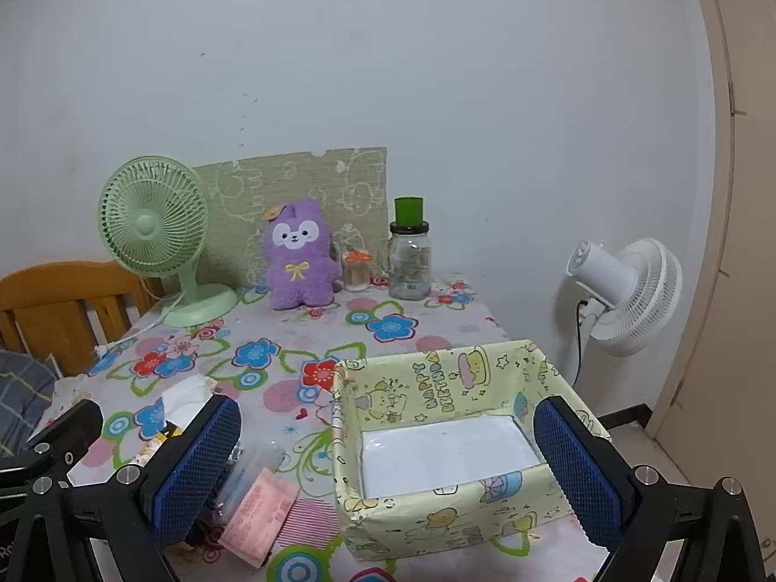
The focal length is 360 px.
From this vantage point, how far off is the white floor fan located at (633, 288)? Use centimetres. 63.8 centimetres
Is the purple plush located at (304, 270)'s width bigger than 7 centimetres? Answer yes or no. Yes
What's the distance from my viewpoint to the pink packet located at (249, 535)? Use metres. 0.224 metres
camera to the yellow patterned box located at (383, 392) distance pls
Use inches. 12.8 inches
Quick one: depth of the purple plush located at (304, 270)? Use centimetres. 63.5 centimetres
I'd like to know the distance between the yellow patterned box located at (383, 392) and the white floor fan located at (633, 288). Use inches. 25.0 inches
